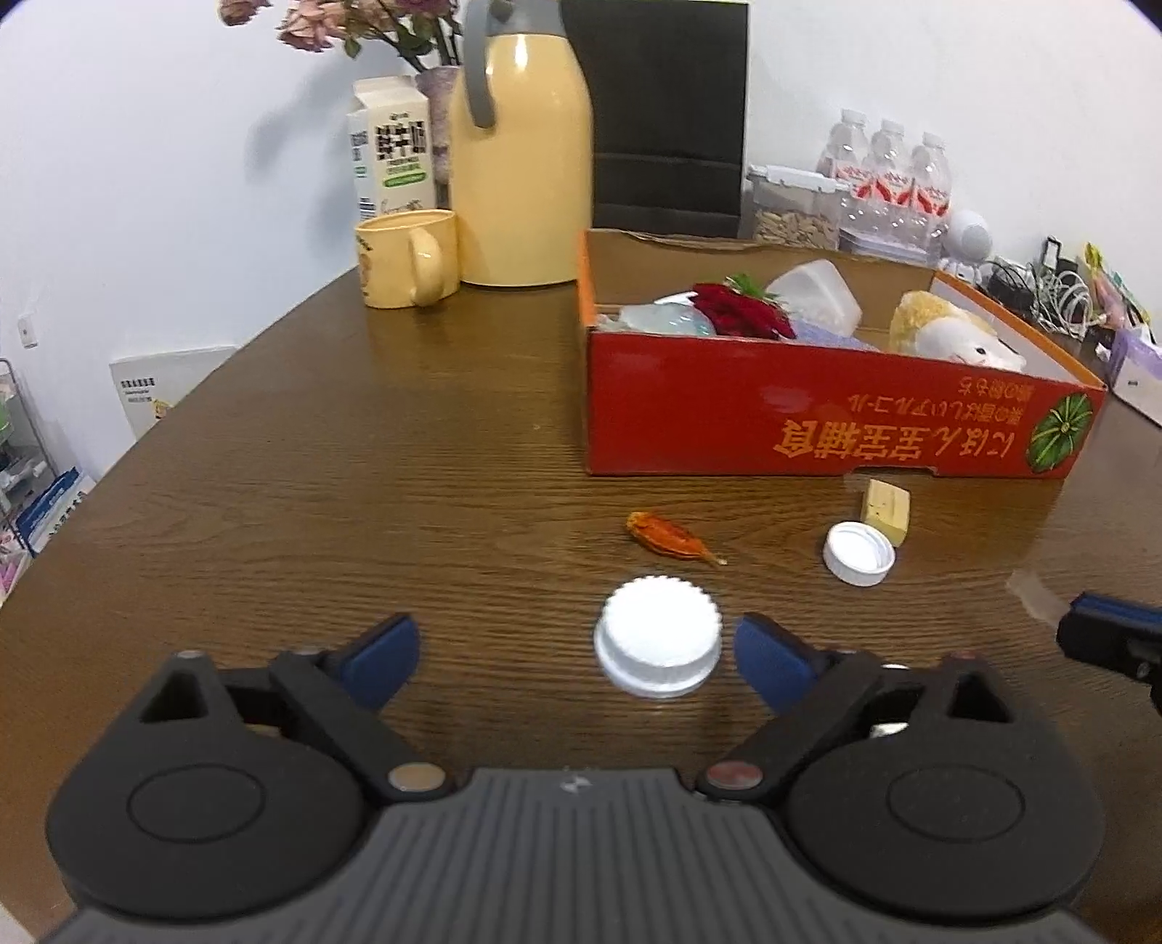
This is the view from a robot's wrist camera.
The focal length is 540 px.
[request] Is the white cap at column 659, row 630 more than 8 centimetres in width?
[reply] No
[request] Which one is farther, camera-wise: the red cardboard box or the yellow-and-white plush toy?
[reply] The yellow-and-white plush toy
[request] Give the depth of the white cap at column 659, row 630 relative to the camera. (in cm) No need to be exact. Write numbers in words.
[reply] Sixteen centimetres
